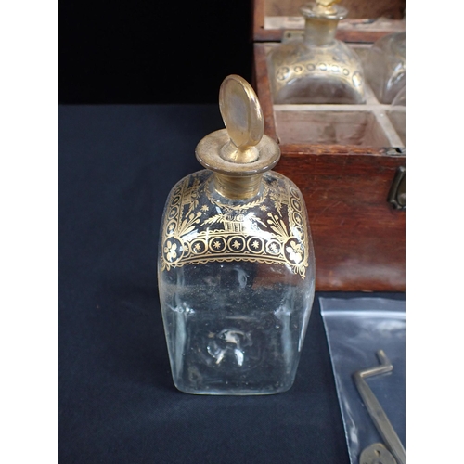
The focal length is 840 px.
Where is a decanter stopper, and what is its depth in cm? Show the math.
Pixel: (238, 142)
Edge pixels: (238, 76), (238, 199)
Apparent span = 199 - 76 = 123 px
Actual span ~ 7.3 cm
Depth = focal length * actual span / apparent span = 840 * 7.3 / 123 = 49.9 cm
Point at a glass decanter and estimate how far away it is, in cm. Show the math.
Pixel: (236, 262)
Edge pixels: (233, 393), (238, 78)
Apparent span = sqrt((238 - 233)**2 + (393 - 78)**2) = 315 px
Actual span ~ 20.4 cm
Depth = focal length * actual span / apparent span = 840 * 20.4 / 315 = 54.4 cm
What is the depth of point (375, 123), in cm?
73.1
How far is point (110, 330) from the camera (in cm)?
67.2
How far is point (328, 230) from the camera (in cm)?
67.3
